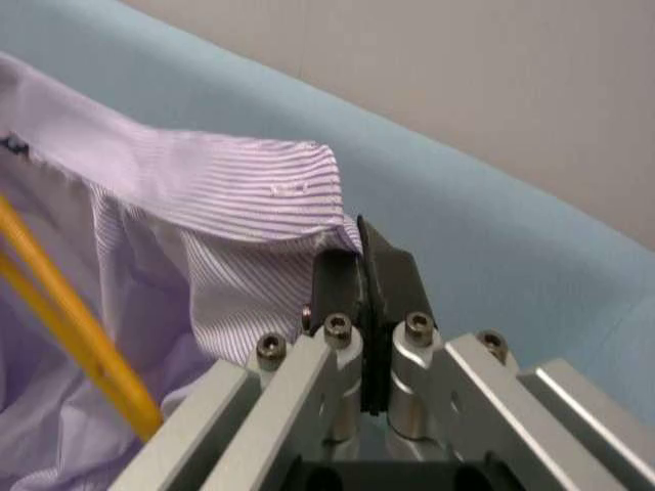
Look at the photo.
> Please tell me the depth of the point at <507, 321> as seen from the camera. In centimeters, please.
46.8 centimeters.
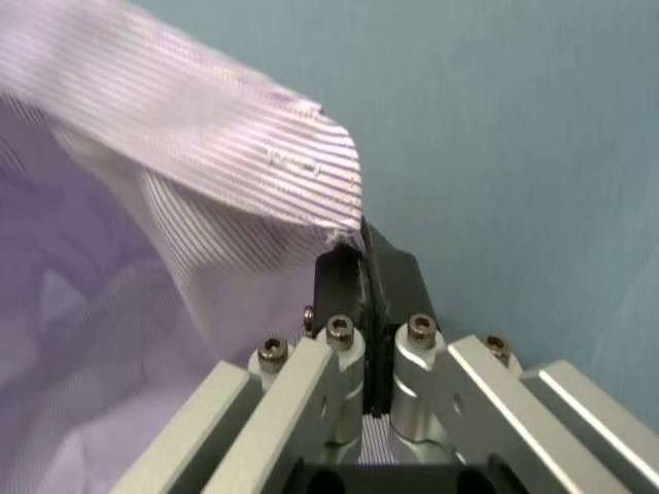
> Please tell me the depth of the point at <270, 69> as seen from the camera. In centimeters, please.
44.2 centimeters.
